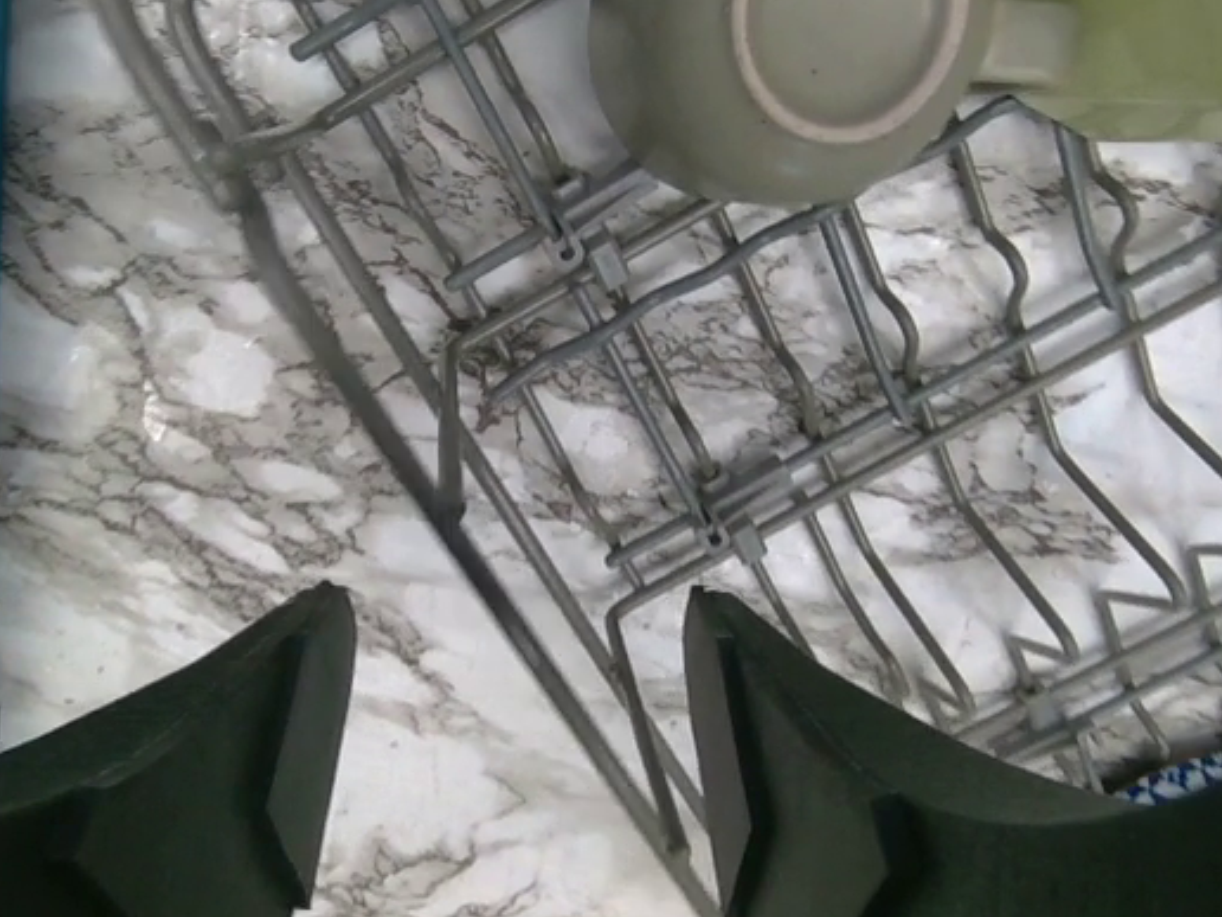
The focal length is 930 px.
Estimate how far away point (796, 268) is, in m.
0.228
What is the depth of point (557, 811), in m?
0.289
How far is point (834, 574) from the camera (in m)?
0.262
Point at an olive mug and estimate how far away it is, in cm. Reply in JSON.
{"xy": [801, 36], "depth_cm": 14.0}
